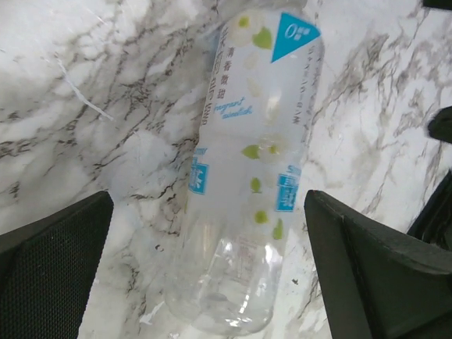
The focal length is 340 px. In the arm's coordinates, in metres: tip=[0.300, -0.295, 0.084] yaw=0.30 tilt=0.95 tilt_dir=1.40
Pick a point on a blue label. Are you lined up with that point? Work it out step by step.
Blue label: pixel (199, 169)
Where the gripper would land if lowered vertically: (151, 180)
Gap right in the picture ≈ 0.014 m
Gap up in the picture ≈ 0.009 m
Picture right, in the arm's axes = (cos(yaw), sin(yaw)) = (cos(0.30), sin(0.30)) = (0.955, 0.296)
Picture up, in the arm's axes = (-sin(yaw), cos(yaw)) = (-0.296, 0.955)
Move = gap right × picture right + gap up × picture up = 0.014 × (0.955, 0.296) + 0.009 × (-0.296, 0.955) = (0.011, 0.013) m
Target = tip + move = (0.300, -0.295) + (0.011, 0.013) = (0.311, -0.282) m
Distance to move = √(0.011² + 0.013²) = 0.017 m
Lined up (within 0.02 m)? 0.017 < 0.02, so yes
